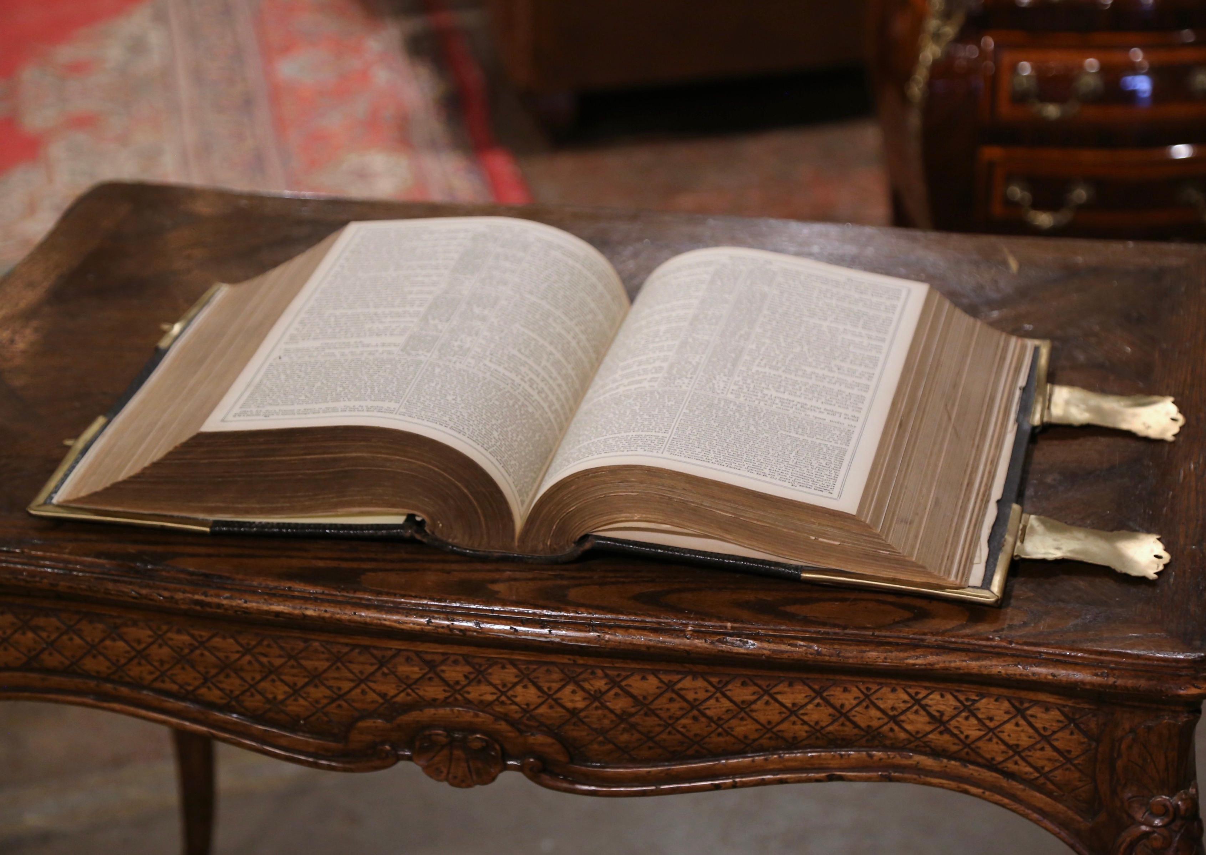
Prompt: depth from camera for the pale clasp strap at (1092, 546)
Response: 39.0 in.

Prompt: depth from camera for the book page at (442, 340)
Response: 42.8 in.

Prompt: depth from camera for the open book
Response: 42.1 in.

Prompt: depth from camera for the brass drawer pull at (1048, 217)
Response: 75.1 in.

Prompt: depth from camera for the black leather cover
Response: 39.4 in.

